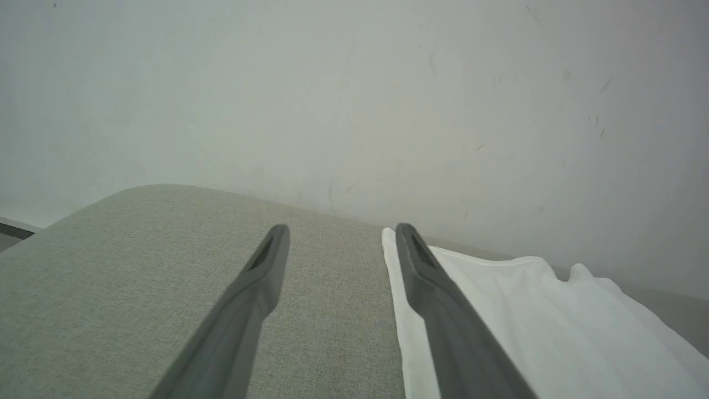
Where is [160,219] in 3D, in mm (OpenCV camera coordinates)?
(-225, 32, 318)

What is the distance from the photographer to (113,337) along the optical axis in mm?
181

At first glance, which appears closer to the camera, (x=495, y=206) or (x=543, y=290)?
(x=543, y=290)

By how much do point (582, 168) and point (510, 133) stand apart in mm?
147

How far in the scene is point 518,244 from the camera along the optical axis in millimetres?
536

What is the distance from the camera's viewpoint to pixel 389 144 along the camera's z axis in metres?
0.48

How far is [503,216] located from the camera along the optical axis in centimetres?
51.4

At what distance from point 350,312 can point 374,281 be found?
0.164 ft

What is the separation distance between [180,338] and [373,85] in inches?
15.90

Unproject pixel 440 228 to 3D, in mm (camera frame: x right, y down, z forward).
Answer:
(176, 71, 541)

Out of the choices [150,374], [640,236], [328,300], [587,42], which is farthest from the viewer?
[640,236]

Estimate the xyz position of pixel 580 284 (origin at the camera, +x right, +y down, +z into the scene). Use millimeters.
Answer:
(261, 105, 301)

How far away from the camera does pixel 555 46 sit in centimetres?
38.2

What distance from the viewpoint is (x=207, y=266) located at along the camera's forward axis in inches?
10.18

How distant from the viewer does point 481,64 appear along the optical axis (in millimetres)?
406

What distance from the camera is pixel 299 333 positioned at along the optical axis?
8.24 inches

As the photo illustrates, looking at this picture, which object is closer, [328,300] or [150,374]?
[150,374]

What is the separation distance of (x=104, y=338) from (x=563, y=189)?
0.63m

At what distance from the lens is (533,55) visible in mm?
392

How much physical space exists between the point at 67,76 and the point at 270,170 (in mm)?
425

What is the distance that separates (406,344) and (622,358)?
200 mm

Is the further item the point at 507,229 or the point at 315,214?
the point at 507,229

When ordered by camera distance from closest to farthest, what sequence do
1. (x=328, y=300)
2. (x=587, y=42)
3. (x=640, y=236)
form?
1. (x=328, y=300)
2. (x=587, y=42)
3. (x=640, y=236)
